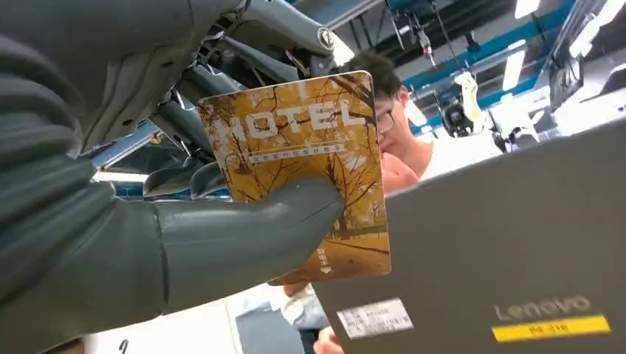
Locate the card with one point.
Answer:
(303, 173)

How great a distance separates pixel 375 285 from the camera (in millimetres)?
278

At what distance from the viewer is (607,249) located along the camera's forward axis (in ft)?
0.692

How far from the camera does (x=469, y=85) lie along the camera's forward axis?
162.5 cm

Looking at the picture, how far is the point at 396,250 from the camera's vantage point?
0.263 m
